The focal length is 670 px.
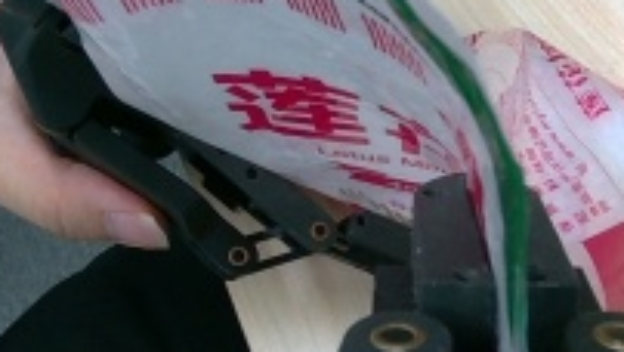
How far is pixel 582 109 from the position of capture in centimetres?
14.2

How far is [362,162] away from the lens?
14.9cm

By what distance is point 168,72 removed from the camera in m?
0.141

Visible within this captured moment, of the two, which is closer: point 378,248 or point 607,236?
point 607,236

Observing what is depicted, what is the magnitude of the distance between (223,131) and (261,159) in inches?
0.48

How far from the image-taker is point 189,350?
1.107 feet

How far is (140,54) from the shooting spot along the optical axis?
13.8cm

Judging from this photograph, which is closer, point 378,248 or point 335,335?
point 378,248

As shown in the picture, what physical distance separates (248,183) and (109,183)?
1.45 inches

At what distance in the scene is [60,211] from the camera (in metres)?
0.190

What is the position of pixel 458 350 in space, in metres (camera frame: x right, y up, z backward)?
(0.018, -0.021, -0.079)

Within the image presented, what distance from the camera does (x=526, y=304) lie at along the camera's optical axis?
7.4cm

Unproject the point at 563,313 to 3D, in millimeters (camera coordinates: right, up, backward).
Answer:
(29, -16, -74)

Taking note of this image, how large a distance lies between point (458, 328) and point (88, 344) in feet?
1.028

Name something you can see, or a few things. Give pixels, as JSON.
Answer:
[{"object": "plastic food bag", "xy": [350, 69]}]

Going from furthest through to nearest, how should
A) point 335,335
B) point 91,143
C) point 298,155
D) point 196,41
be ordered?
point 335,335
point 91,143
point 298,155
point 196,41

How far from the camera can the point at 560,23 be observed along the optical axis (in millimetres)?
226

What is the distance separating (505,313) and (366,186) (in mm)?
83
